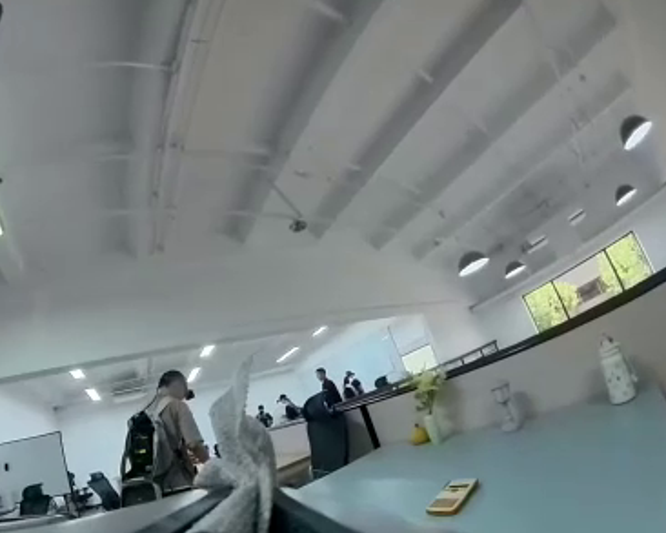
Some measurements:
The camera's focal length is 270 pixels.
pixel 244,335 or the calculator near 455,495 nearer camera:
The calculator near 455,495
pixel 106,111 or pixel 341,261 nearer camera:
Pixel 106,111
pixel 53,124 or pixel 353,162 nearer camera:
Pixel 53,124
